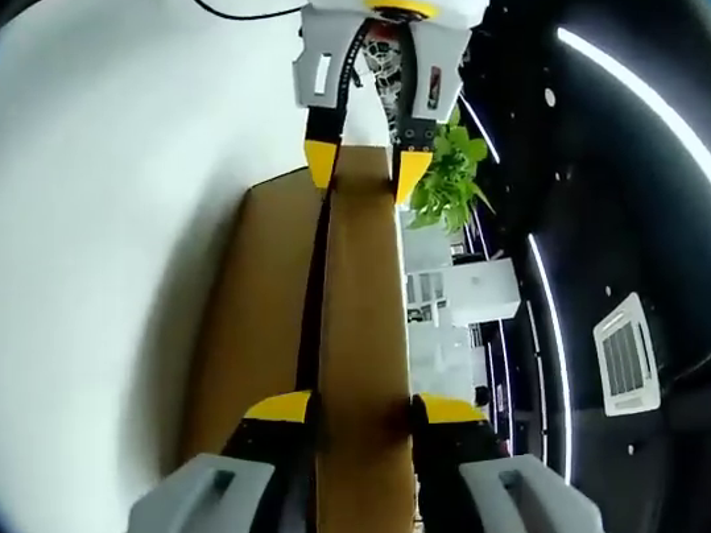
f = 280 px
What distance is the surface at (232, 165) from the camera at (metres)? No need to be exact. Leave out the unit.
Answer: 0.23
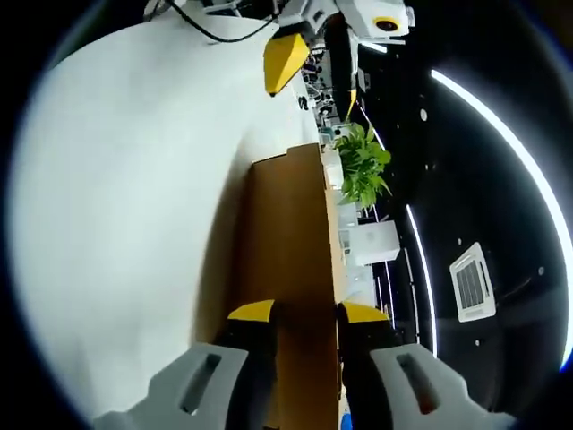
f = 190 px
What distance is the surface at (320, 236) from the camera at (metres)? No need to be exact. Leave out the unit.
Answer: 0.14
